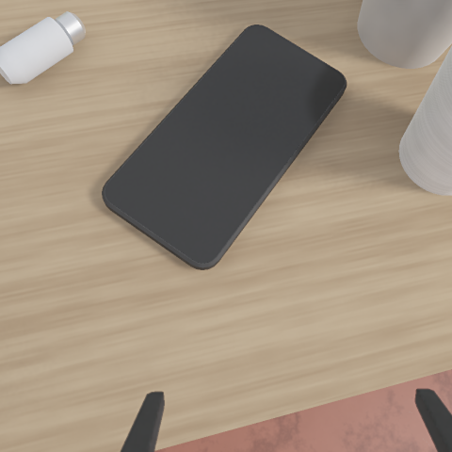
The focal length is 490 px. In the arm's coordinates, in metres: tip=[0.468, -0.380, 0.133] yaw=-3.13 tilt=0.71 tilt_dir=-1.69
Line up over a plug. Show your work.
Plug: at (39, 48)
Going straight down, the gripper lands at: (244, 404)
Gap right in the image ≈ -0.118 m
Gap up in the image ≈ 0.190 m
Image right, in the arm's axes = (cos(yaw), sin(yaw)) = (cos(-3.13), sin(-3.13)) = (-1.000, -0.012)
Image up, in the arm's axes = (-sin(yaw), cos(yaw)) = (0.012, -1.000)
Move = gap right * image right + gap up * image up = -0.118 * (-1.000, -0.012) + 0.190 * (0.012, -1.000) = (0.120, -0.189) m
New position = tip + move = (0.468, -0.380) + (0.120, -0.189) = (0.588, -0.569) m
Length of the move = sqrt(0.120^2 + (-0.189)^2) = 0.224 m
Already lined up (within 0.02 m)? 0.224 >= 0.02, so no
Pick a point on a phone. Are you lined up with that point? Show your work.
Phone: at (224, 146)
Going straight down, the gripper lands at: (244, 404)
Gap right in the image ≈ -0.011 m
Gap up in the image ≈ 0.139 m
Image right, in the arm's axes = (cos(yaw), sin(yaw)) = (cos(-3.13), sin(-3.13)) = (-1.000, -0.012)
Image up, in the arm's axes = (-sin(yaw), cos(yaw)) = (0.012, -1.000)
Move = gap right * image right + gap up * image up = -0.011 * (-1.000, -0.012) + 0.139 * (0.012, -1.000) = (0.013, -0.139) m
New position = tip + move = (0.468, -0.380) + (0.013, -0.139) = (0.481, -0.519) m
Length of the move = sqrt(0.013^2 + (-0.139)^2) = 0.140 m
Lined up (within 0.02 m)? 0.140 >= 0.02, so no
